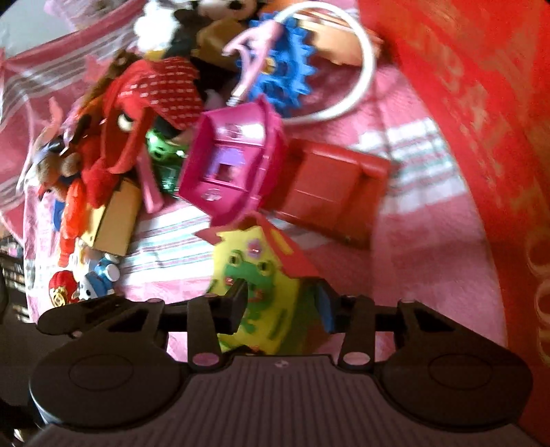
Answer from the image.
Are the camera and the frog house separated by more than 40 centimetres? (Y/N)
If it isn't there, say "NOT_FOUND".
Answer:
N
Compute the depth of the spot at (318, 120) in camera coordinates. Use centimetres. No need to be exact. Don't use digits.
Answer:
twenty-five centimetres
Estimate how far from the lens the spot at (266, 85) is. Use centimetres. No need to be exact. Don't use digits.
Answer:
twenty-five centimetres
